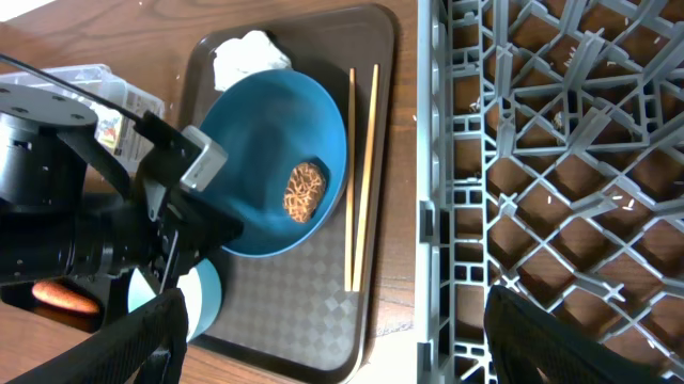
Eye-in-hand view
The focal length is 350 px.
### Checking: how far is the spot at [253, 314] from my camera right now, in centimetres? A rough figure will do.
40 centimetres

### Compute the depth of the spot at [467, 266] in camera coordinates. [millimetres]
304 millimetres

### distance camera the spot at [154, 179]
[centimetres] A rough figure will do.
28 centimetres

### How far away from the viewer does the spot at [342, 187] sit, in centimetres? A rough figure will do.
33 centimetres

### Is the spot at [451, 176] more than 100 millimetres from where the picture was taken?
yes

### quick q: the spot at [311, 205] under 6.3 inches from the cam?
no

